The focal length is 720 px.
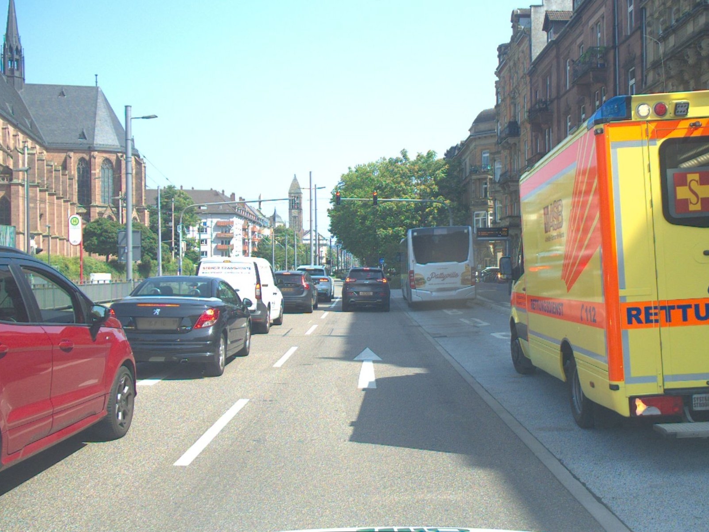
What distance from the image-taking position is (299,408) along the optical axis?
26.1 ft

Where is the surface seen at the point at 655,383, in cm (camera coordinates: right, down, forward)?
(232, 86, 545)

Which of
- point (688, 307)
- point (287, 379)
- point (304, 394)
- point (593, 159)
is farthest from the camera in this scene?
point (287, 379)

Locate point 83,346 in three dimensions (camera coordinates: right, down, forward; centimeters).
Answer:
(-208, 59, 557)

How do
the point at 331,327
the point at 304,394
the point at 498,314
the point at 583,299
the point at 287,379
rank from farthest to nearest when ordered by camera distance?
1. the point at 498,314
2. the point at 331,327
3. the point at 287,379
4. the point at 304,394
5. the point at 583,299

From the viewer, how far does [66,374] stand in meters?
5.13

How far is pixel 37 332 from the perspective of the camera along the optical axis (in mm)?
4932

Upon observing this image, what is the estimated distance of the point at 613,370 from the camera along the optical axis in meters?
5.63

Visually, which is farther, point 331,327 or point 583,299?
point 331,327

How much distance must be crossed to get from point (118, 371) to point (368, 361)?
6.42 m

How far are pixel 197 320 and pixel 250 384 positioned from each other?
122cm

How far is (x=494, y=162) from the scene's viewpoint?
68353mm

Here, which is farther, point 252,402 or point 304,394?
point 304,394

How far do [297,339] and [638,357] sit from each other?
11185mm

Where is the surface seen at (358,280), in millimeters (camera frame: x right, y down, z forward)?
(148, 529, 26812)

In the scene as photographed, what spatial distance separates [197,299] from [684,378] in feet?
23.0

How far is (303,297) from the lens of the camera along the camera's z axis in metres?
25.4

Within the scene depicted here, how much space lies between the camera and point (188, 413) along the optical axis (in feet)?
25.0

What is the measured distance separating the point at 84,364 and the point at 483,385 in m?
5.77

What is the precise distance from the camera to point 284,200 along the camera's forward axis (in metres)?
43.9

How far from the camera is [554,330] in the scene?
761 cm

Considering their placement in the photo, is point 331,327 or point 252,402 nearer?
point 252,402

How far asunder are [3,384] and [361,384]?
5.71 metres
